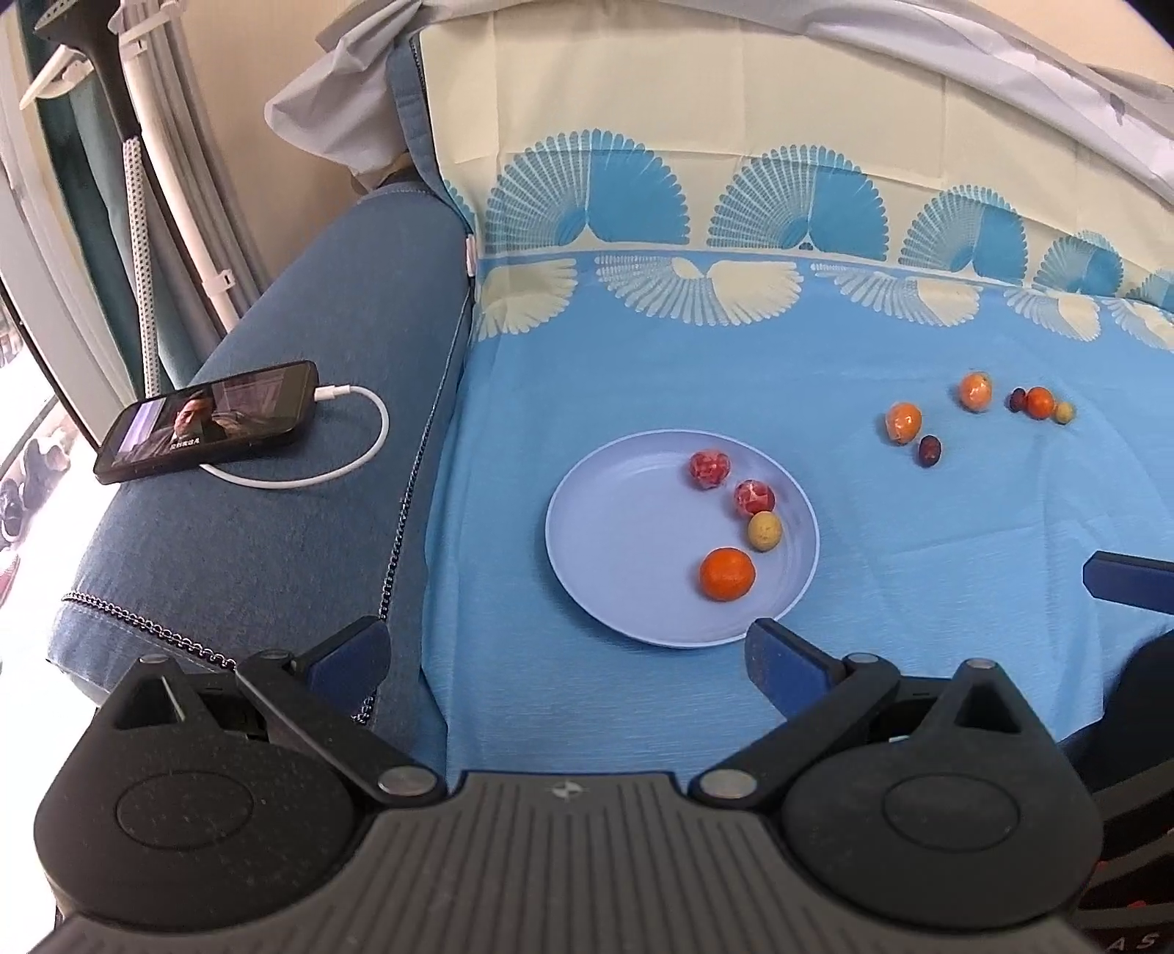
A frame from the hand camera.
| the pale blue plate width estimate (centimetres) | 19.9 |
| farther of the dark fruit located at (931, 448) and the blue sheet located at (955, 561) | dark fruit |
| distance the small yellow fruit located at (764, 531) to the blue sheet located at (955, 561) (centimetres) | 17.0 |
